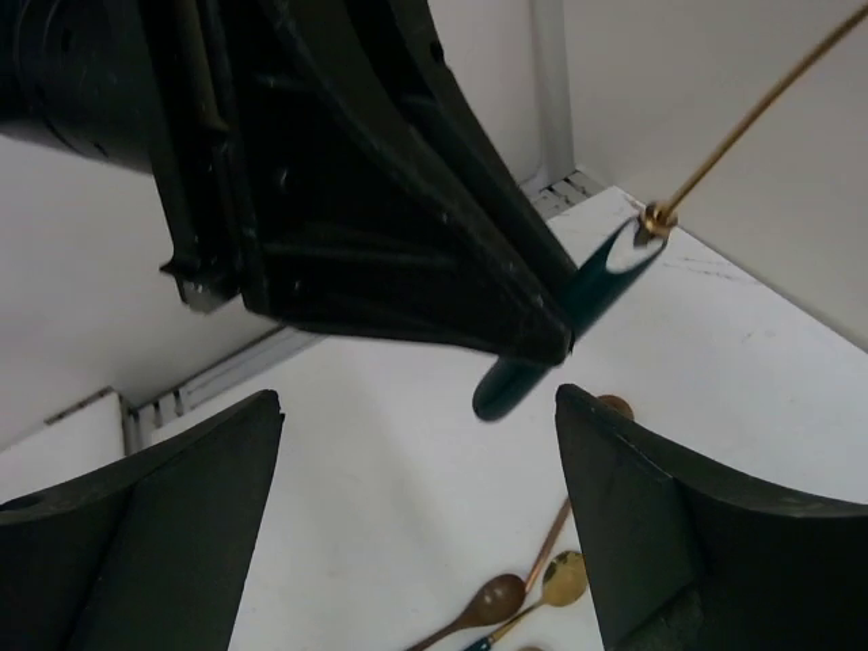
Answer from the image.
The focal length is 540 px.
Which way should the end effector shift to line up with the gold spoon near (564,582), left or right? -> right
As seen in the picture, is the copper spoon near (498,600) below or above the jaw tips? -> below
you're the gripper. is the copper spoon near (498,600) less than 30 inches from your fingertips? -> yes
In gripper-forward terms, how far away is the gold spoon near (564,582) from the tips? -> 1.5 inches
